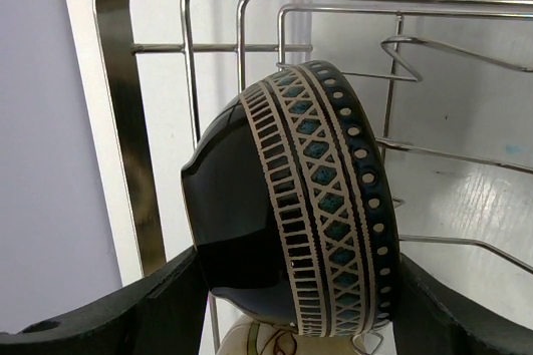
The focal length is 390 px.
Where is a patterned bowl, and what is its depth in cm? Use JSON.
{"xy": [288, 201], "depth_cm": 10.9}
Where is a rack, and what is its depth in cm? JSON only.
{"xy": [400, 7], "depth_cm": 19.1}
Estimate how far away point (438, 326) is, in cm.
8.4
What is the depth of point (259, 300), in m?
0.124
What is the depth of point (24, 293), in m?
0.344
